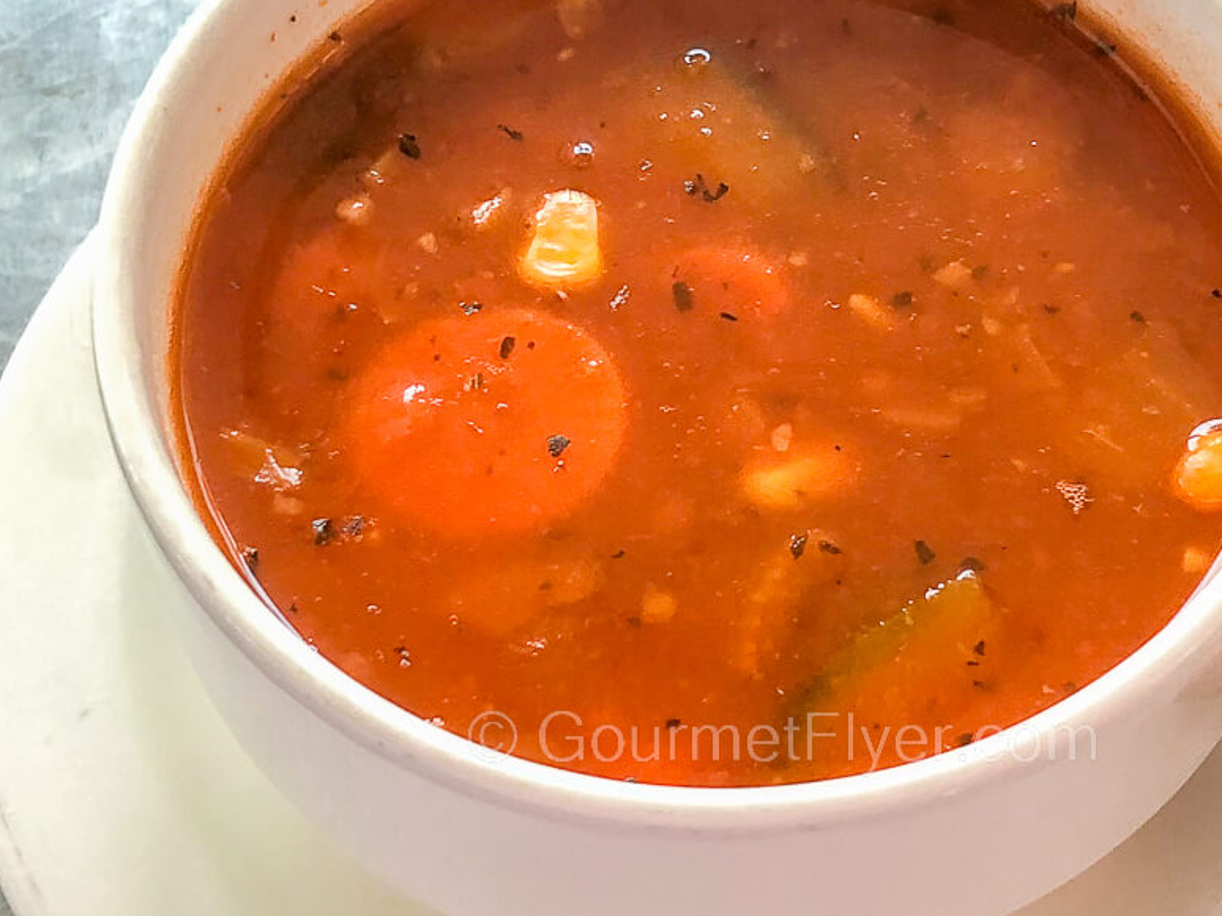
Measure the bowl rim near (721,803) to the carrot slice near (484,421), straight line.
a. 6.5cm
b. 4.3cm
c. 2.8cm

a

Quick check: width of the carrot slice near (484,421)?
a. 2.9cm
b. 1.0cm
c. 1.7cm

a

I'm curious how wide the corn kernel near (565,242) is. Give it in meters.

0.008m

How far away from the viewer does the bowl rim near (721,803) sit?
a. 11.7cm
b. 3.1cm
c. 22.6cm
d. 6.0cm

c

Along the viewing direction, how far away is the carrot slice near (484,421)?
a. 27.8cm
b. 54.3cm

a

